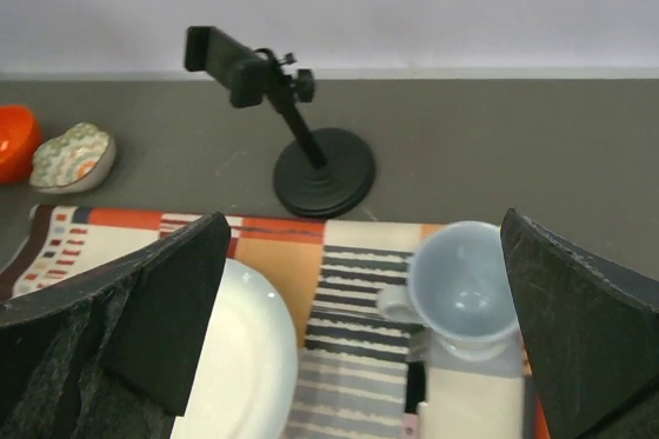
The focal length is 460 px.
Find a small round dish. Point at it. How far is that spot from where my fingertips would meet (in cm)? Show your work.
Where the fingertips would meet: pixel (364, 223), depth ~ 14.9 cm
Small round dish: pixel (74, 161), depth ~ 53.8 cm
Forward = object depth - fingertip depth = 53.8 - 14.9 = 38.9 cm
Right of the fingertips ~ -35.2 cm
Down from the fingertips ~ -1.8 cm
Straight-line distance = sqrt(forward**2 + right**2 + down**2) = sqrt(38.9**2 + (-35.2)**2 + (-1.8)**2) = 52.5 cm
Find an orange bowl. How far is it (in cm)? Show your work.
Location: (19, 127)
Edge pixels: (20, 106), (20, 181)
Span in pixels = 181 - 106 = 75 px
Actual span ~ 9.6 cm
Depth = focal length * actual span / span in pixels = 460 * 9.6 / 75 = 58.9 cm
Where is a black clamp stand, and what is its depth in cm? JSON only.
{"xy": [325, 171], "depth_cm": 48.5}
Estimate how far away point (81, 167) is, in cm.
53.3
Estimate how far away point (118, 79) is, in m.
0.673
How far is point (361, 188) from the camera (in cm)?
47.2
